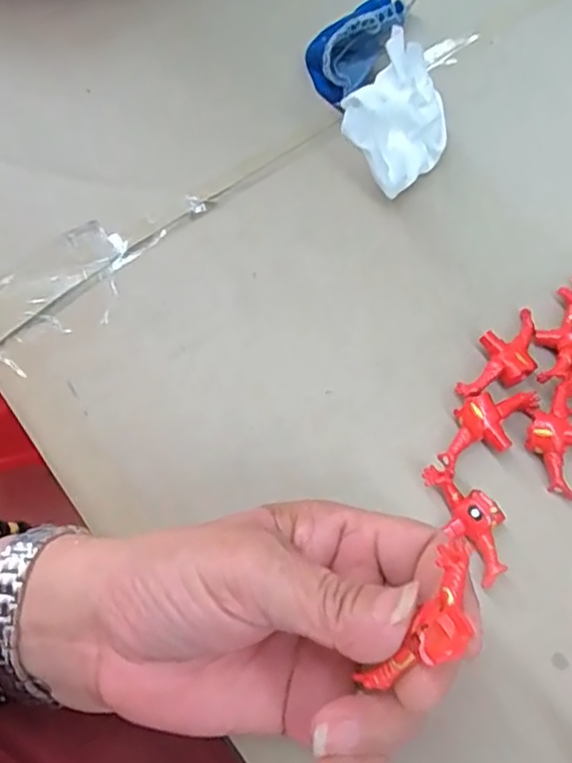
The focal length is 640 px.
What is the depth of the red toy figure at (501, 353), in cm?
27.9
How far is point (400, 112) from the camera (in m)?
0.28
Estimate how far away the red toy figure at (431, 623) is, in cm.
17.8
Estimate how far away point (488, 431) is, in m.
0.26
